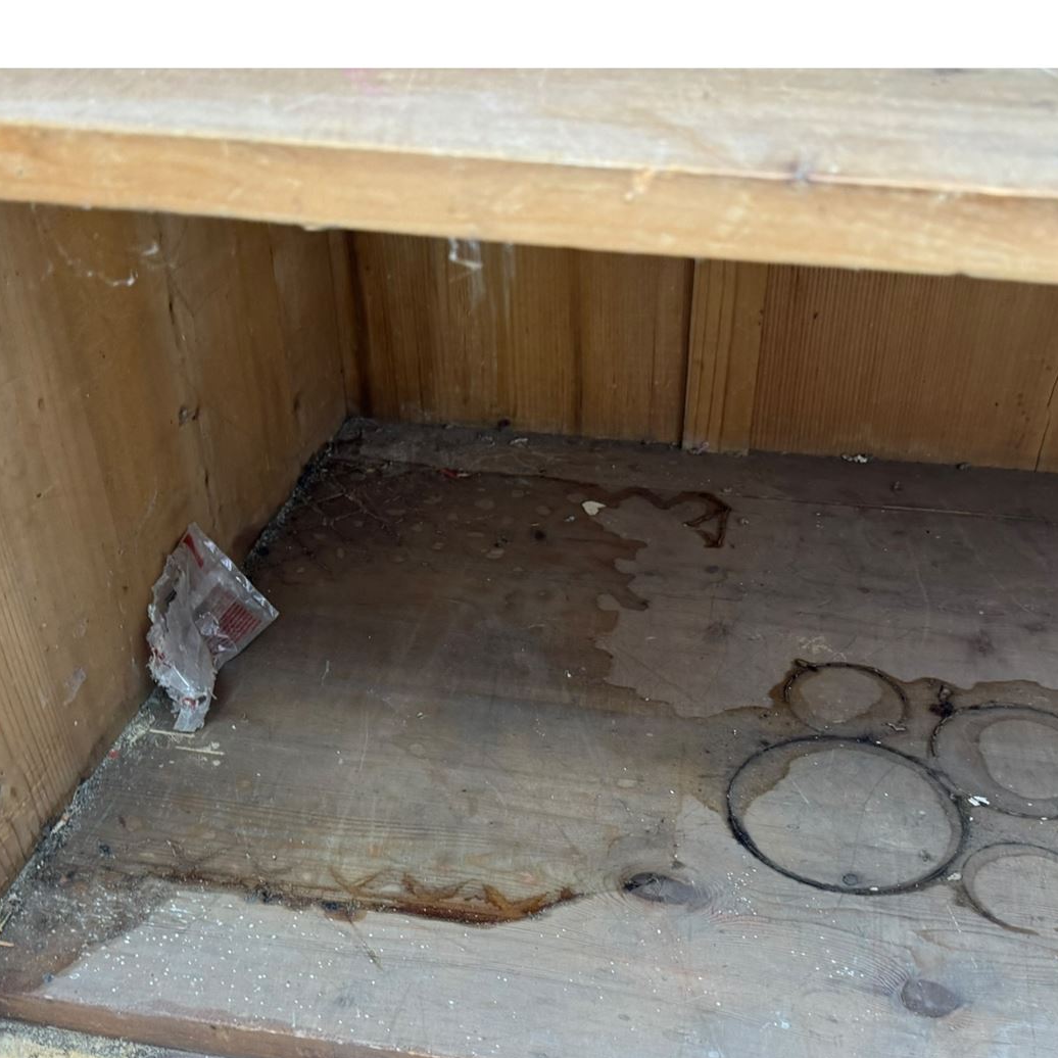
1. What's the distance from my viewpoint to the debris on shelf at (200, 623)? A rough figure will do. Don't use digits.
one hundred nine centimetres
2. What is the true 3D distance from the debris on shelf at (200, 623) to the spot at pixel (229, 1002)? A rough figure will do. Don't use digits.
thirty-one centimetres
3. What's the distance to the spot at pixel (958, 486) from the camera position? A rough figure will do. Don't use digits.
one hundred twenty-five centimetres
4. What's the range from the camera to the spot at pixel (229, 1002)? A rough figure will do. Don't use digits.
eighty-six centimetres
